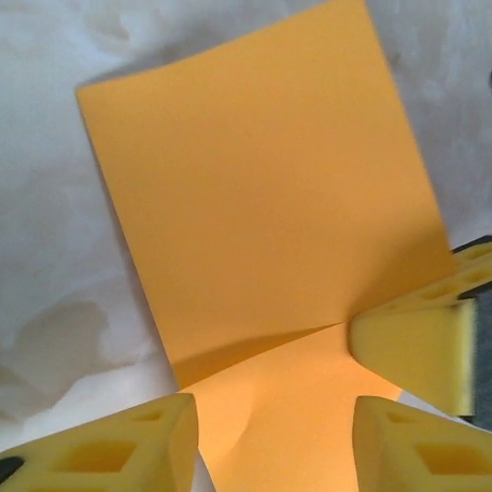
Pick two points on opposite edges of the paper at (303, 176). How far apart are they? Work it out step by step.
Real size ≈ 9.9 cm
Edges: (126, 239), (412, 138)
Apparent size = √((412 - 126)² + (239 - 138)²) = 303 px
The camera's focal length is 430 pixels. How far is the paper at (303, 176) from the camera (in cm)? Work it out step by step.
Depth = focal length × real size / apparent size = 430 × 9.9 / 303 = 14.0 cm
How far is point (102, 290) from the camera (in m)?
0.13
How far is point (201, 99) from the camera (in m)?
0.14
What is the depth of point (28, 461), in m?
0.06
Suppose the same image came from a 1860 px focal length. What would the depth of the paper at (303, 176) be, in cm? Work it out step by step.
Depth = focal length × real size / apparent size = 1860 × 9.9 / 303 = 60.8 cm
